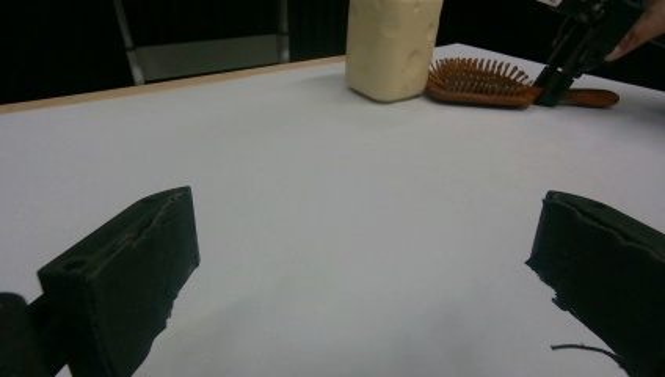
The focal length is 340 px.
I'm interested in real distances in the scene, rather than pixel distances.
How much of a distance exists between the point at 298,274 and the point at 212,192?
0.10m

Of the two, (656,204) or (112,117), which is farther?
(112,117)

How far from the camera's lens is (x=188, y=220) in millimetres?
87

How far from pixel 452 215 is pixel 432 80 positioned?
9.94 inches

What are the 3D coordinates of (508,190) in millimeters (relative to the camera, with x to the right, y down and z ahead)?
(138, 2, 266)

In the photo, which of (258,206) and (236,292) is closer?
(236,292)

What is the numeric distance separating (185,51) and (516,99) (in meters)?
1.63

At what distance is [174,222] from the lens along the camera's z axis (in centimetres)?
8.1

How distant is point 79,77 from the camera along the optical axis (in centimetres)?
143.5

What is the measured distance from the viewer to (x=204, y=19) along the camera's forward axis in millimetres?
1661

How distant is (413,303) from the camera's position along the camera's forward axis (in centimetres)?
17.6

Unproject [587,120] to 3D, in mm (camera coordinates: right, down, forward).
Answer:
(298, -80, 395)

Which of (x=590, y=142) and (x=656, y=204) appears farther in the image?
(x=590, y=142)

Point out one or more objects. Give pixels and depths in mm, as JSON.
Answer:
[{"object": "hairbrush", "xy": [479, 84], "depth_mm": 414}, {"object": "cup", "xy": [392, 46], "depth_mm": 362}]

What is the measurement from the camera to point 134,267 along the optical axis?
0.07 m

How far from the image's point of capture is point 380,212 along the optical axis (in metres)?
0.24

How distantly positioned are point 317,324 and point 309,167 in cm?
14.4

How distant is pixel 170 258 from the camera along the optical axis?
79mm
